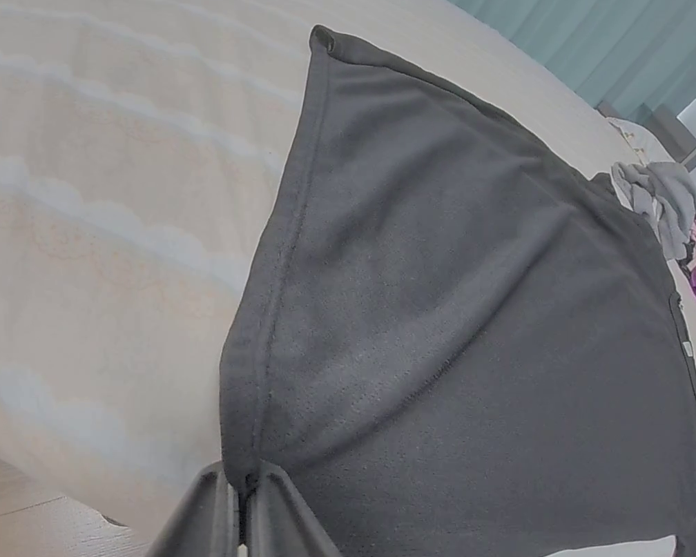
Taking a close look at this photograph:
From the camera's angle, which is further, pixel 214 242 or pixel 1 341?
pixel 214 242

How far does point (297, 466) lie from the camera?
11.4cm

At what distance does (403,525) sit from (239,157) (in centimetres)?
18.6

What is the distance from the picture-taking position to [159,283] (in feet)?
0.398

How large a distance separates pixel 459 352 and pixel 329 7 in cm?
44.0

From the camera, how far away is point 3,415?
0.255ft

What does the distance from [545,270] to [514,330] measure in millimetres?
72

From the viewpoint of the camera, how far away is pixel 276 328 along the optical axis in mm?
130

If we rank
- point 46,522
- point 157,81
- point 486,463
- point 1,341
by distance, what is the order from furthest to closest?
point 46,522
point 157,81
point 486,463
point 1,341

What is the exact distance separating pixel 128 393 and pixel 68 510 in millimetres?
446

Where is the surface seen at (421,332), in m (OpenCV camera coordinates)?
(0.033, 0.024, 0.163)

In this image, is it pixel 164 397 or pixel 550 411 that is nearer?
pixel 164 397

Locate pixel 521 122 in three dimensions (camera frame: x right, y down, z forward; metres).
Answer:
(0.243, -0.205, 0.462)

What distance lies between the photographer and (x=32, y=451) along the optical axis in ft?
0.270

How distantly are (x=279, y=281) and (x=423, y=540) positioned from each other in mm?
123

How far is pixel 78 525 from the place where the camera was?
316 mm

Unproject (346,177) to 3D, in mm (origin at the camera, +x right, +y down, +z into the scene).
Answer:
(0, -56, 197)

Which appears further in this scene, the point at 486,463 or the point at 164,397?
the point at 486,463

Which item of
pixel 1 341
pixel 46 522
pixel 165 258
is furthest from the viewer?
pixel 46 522

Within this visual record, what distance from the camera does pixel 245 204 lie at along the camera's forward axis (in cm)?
16.2

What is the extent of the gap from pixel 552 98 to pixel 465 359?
86.9cm

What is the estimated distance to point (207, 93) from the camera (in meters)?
0.192

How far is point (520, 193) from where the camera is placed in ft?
0.954
